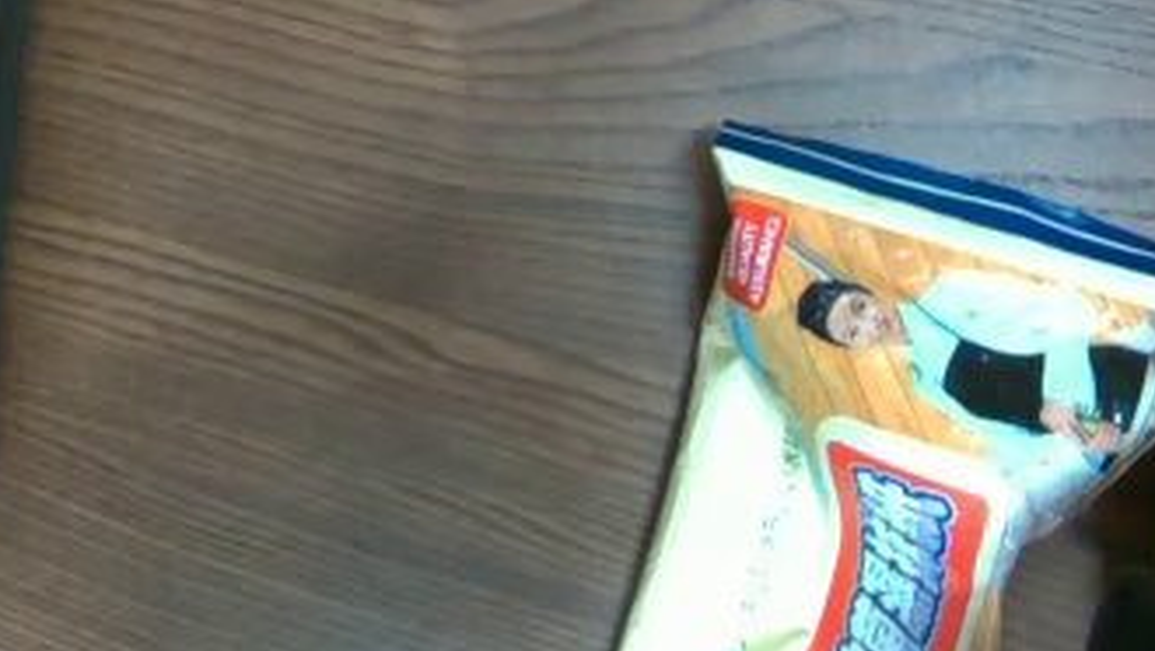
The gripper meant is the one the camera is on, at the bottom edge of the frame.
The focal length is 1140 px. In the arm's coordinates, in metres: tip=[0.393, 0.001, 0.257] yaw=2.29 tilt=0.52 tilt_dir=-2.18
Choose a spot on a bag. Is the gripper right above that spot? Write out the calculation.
Bag: pixel (960, 344)
Spot straight below the gripper: (577, 375)
Error right in the picture ≈ 0.098 m
Error up in the picture ≈ 0.014 m
Picture right, in the arm's axes = (cos(yaw), sin(yaw)) = (cos(2.29), sin(2.29)) = (-0.659, 0.752)
Picture up, in the arm's axes = (-sin(yaw), cos(yaw)) = (-0.752, -0.659)
Move = error right × picture right + error up × picture up = 0.098 × (-0.659, 0.752) + 0.014 × (-0.752, -0.659) = (-0.075, 0.064) m
Goal = tip + move = (0.393, 0.001) + (-0.075, 0.064) = (0.318, 0.065) m
Length of the move = √((-0.075)² + 0.064²) = 0.099 m
Lined up (within 0.02 m)? 0.099 ≥ 0.02, so no
